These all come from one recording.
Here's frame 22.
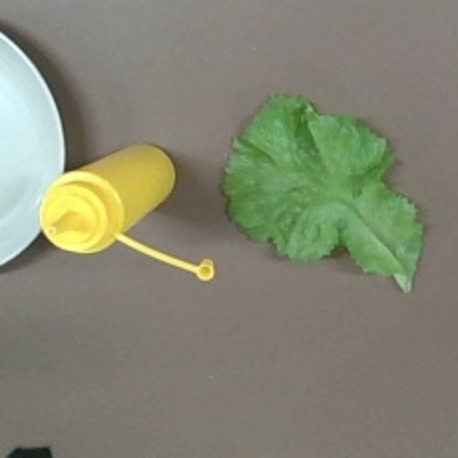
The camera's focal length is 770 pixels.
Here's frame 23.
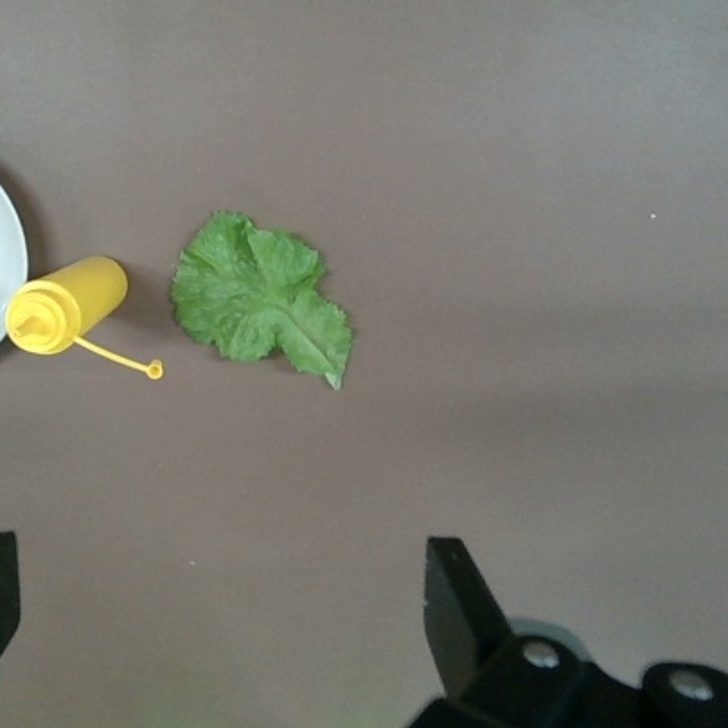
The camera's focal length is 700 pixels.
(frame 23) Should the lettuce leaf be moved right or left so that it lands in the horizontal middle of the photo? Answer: right
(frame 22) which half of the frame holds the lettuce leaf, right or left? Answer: right
